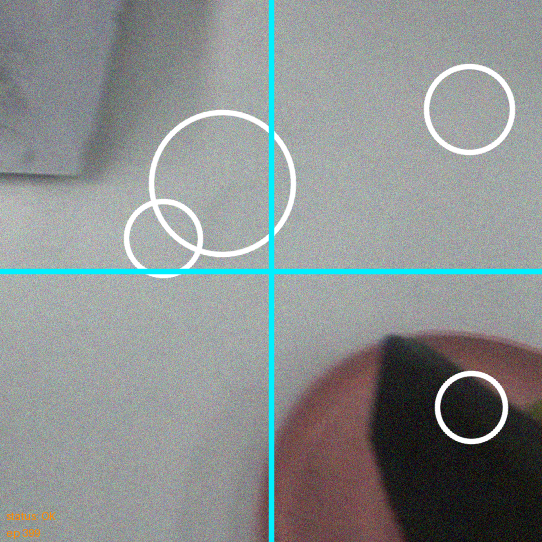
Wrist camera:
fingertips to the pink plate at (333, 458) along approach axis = 18.6 cm
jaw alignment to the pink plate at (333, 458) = 8.3 cm right / 17.5 cm down
